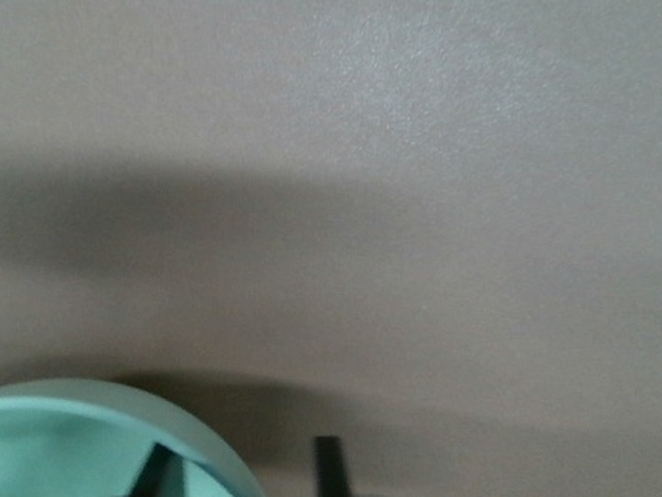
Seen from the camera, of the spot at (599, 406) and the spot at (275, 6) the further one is the spot at (599, 406).
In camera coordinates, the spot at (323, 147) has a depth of 7.1in.
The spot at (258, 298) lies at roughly 7.4in from the camera.
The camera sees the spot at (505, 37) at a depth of 7.0in.
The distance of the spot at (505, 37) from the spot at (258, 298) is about 4.2in.
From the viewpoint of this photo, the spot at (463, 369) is 7.8in away.
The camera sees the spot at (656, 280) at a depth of 7.7in.
